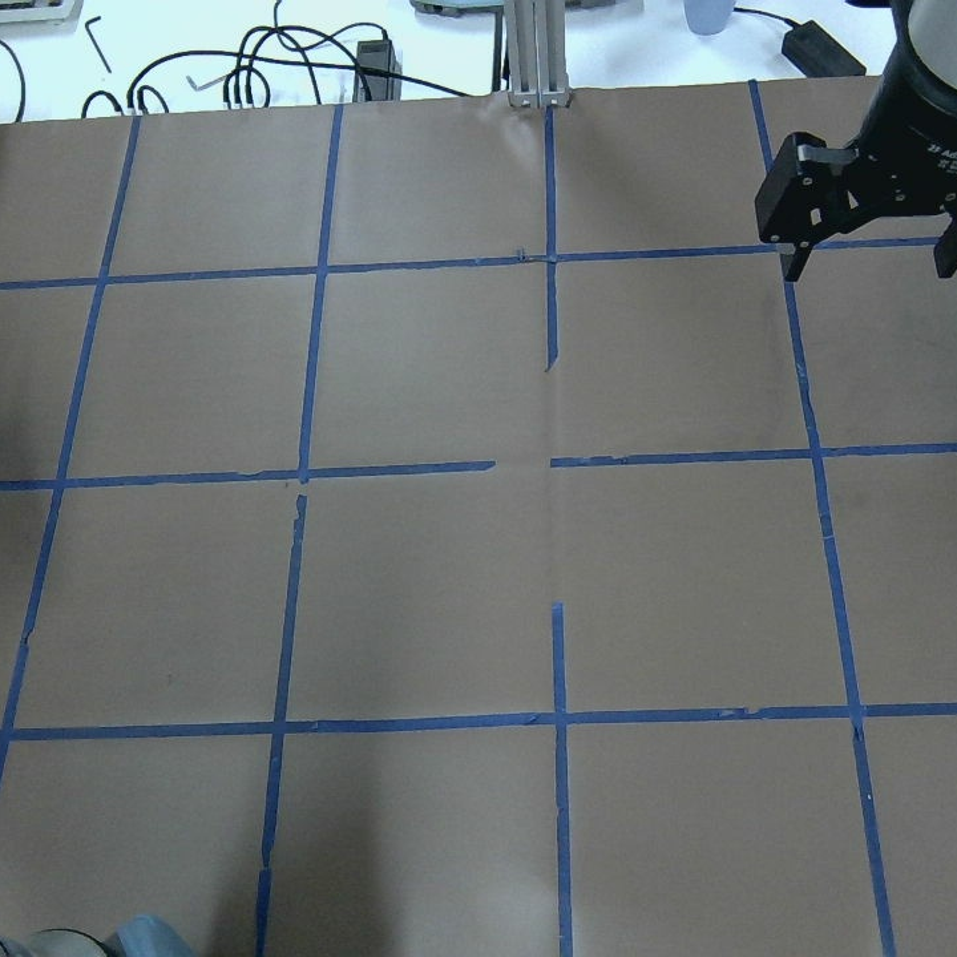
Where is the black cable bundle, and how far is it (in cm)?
(254, 57), 118.8 cm
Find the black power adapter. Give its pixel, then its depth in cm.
(807, 45), 117.0 cm
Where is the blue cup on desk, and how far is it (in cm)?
(702, 16), 119.5 cm
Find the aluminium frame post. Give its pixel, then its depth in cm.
(537, 65), 101.0 cm
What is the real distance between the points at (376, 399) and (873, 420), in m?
0.482
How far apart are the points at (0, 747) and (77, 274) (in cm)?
50.0
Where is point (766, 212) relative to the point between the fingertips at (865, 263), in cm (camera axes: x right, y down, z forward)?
-7.2, -1.8, -4.8
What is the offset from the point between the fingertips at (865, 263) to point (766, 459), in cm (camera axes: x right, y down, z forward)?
1.7, 11.2, 30.9
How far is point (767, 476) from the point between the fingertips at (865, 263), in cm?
33.1
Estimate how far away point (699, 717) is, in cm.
78.0
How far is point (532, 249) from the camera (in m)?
0.989
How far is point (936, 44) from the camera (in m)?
0.382
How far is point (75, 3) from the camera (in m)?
1.297
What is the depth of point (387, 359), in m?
0.943
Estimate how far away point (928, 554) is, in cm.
82.9
